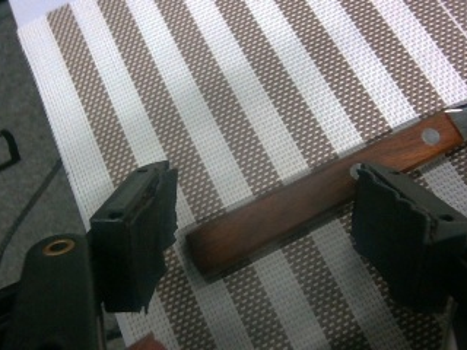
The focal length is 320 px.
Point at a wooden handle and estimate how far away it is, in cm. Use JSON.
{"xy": [226, 239], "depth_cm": 10.4}
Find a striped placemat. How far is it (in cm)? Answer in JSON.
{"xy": [242, 89], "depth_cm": 12.5}
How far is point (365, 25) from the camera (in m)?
0.127
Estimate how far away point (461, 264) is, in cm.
6.3
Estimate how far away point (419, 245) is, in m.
0.066
